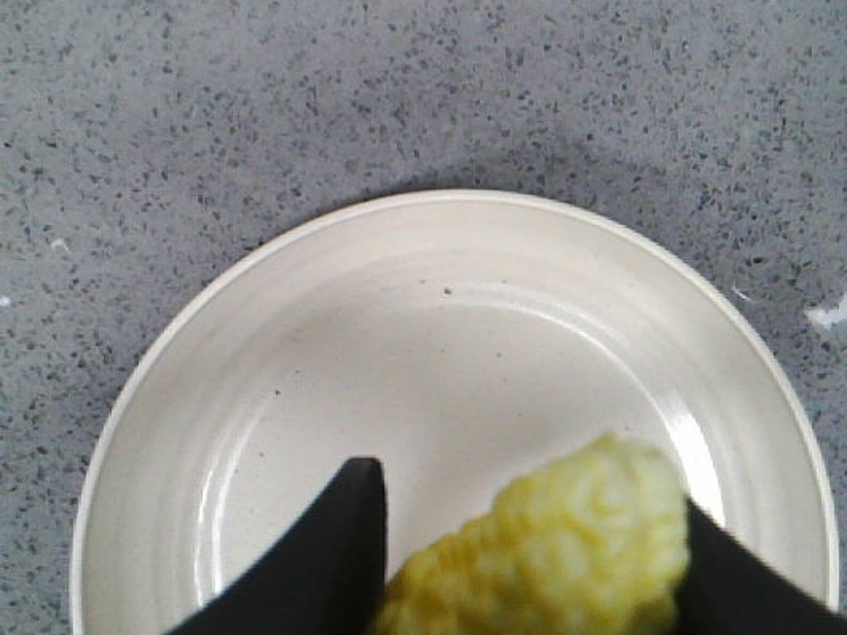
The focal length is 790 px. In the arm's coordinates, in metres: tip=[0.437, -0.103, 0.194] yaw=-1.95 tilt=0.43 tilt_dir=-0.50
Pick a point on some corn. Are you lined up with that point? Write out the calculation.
Corn: pixel (533, 618)
Spot straight below the gripper: (492, 504)
Gap right in the image: about 0.001 m
Gap up in the image: about -0.005 m
Image right, in the arm's axes = (cos(yaw), sin(yaw)) = (cos(-1.95), sin(-1.95)) = (-0.370, -0.929)
Image up, in the arm's axes = (-sin(yaw), cos(yaw)) = (0.929, -0.370)
Move = gap right * image right + gap up * image up = 0.001 * (-0.370, -0.929) + (-0.005) * (0.929, -0.370) = (-0.005, 0.001) m
Target = tip + move = (0.437, -0.103) + (-0.005, 0.001) = (0.432, -0.102) m
Length of the move = sqrt((-0.005)^2 + 0.001^2) = 0.005 m
Lined up (within 0.02 m)? 0.005 < 0.02, so yes
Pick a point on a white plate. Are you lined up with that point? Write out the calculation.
White plate: pixel (458, 335)
Spot straight below the gripper: (492, 504)
Gap right in the image: about -0.002 m
Gap up in the image: about 0.026 m
Image right, in the arm's axes = (cos(yaw), sin(yaw)) = (cos(-1.95), sin(-1.95)) = (-0.370, -0.929)
Image up, in the arm's axes = (-sin(yaw), cos(yaw)) = (0.929, -0.370)
Move = gap right * image right + gap up * image up = -0.002 * (-0.370, -0.929) + 0.026 * (0.929, -0.370) = (0.025, -0.008) m
Target = tip + move = (0.437, -0.103) + (0.025, -0.008) = (0.462, -0.111) m
Length of the move = sqrt(0.025^2 + (-0.008)^2) = 0.026 m
Lined up (within 0.02 m)? 0.026 >= 0.02, so no
